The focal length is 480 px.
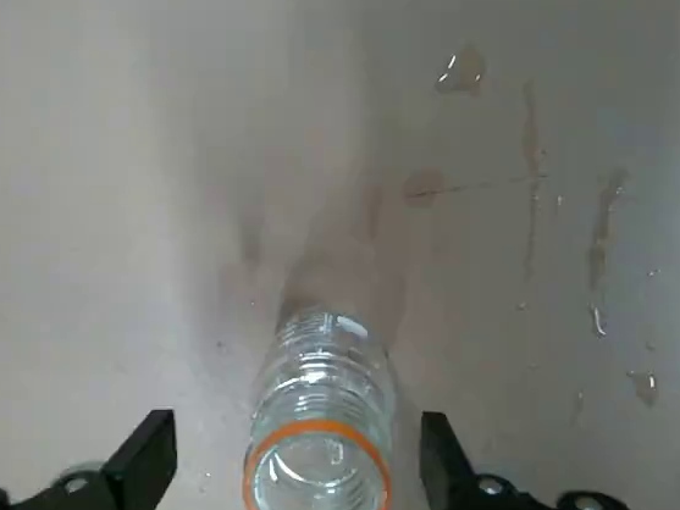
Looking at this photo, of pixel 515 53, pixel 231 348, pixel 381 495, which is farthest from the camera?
pixel 231 348

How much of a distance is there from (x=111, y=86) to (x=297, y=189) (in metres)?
0.09

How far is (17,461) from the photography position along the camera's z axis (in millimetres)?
237

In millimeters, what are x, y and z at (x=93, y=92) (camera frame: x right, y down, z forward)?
(-110, -72, 208)

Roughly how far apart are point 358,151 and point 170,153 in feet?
0.28

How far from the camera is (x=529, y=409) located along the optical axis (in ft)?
0.76

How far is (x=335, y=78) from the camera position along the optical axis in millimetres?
207

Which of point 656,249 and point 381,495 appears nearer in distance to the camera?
point 381,495

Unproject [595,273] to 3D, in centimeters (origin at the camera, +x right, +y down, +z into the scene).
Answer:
(11.8, 0.9, 22.1)

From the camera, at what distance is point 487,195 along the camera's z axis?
0.706ft

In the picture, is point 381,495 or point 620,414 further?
point 620,414

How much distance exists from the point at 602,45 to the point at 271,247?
167 mm

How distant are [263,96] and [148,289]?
10.4 centimetres

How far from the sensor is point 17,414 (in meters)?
0.23

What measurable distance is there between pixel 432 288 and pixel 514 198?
0.05 metres

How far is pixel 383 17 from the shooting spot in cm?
20.3

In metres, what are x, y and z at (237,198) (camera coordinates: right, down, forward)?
(-0.047, -0.026, 0.215)

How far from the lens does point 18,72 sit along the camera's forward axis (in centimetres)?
20.7

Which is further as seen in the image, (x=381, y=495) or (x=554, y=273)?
(x=554, y=273)

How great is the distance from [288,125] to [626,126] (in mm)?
147

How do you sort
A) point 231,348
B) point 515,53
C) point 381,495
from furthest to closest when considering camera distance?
1. point 231,348
2. point 515,53
3. point 381,495

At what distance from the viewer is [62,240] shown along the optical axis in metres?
0.22

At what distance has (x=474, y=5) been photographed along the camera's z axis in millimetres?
203
